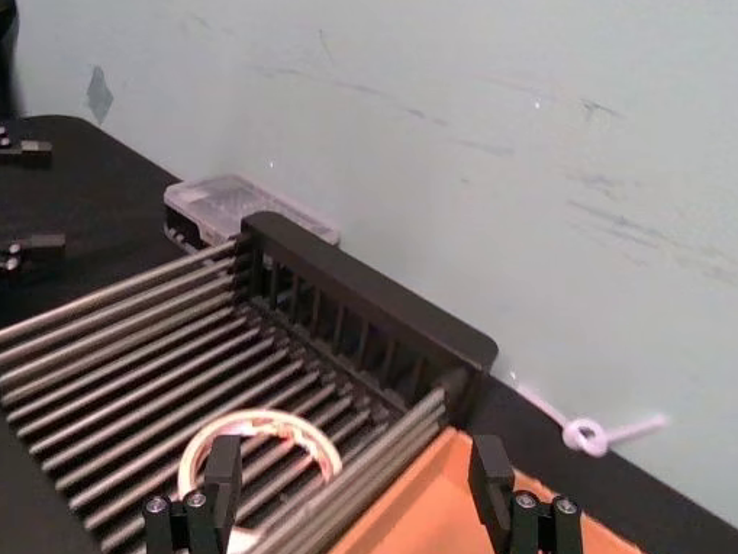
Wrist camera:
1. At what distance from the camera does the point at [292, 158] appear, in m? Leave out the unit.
0.541
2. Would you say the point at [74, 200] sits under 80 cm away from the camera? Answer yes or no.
Yes
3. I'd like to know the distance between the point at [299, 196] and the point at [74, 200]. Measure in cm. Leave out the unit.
25.1
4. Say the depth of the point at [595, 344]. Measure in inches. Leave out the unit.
15.5
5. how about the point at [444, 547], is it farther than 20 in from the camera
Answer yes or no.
No
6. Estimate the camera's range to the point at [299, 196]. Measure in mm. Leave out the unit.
552
